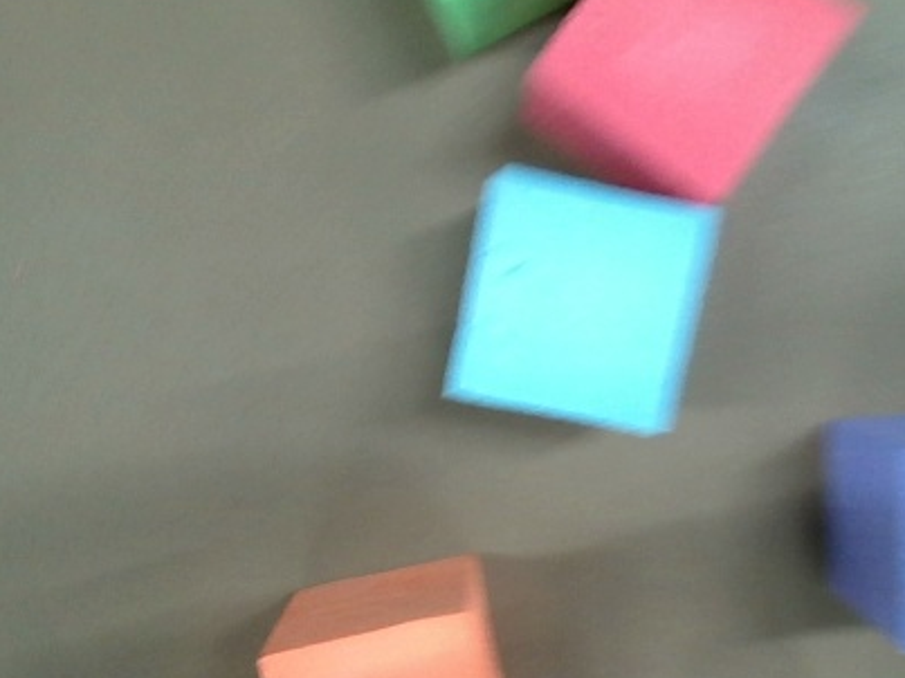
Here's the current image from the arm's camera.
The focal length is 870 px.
Measured against the pink block seen at column 704, row 30, the orange block seen at column 378, row 670 falls to the left in the image.
With respect to the orange block seen at column 378, row 670, the blue block seen at column 589, row 272 is positioned to the right in the frame.
For the pink block seen at column 704, row 30 versus the orange block seen at column 378, row 670 in the camera frame, the vertical direction is up.
Vertical direction in the photo, the blue block seen at column 589, row 272 to the pink block seen at column 704, row 30: up.
